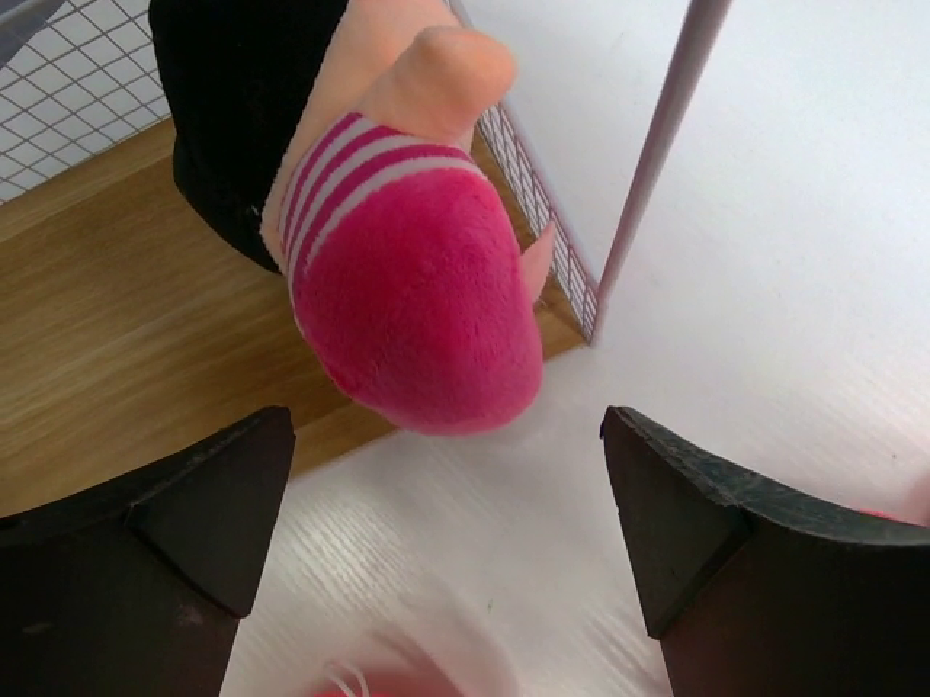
L/R of the wooden board @ x=147, y=337 w.r.t. gripper: left
the wooden board @ x=147, y=337 ahead of fingertips along the gripper's pointing direction (mm): 87
